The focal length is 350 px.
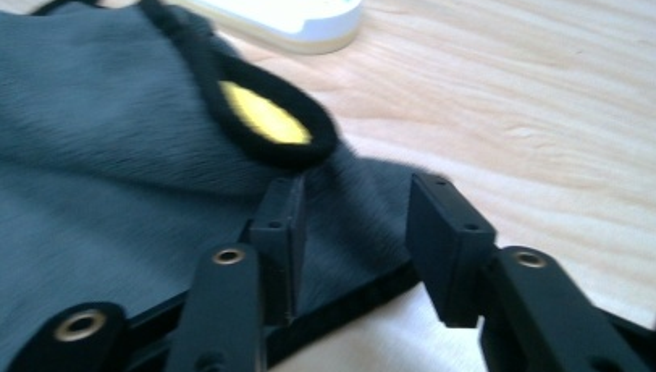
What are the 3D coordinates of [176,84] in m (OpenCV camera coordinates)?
(-0.063, -0.042, 0.146)

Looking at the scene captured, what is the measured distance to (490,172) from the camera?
176 millimetres

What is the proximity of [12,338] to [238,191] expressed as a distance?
0.080 metres

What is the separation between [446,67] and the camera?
8.77 inches

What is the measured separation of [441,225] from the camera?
0.262 ft

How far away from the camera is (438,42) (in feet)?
0.780

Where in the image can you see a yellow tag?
(260, 117)

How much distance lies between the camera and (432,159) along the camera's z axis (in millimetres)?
180

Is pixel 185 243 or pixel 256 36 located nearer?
pixel 185 243

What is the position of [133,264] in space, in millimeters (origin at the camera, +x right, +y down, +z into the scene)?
(-70, 28, 127)

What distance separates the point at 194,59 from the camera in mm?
149

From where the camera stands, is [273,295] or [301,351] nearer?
[273,295]

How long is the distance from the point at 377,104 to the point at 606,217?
0.126 m

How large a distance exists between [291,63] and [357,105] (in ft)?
0.176

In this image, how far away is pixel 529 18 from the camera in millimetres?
259

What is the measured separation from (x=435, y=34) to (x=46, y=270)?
0.821 feet

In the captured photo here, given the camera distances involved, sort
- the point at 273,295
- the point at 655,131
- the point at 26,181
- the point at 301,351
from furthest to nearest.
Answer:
1. the point at 655,131
2. the point at 26,181
3. the point at 301,351
4. the point at 273,295

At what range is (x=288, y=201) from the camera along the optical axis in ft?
0.284
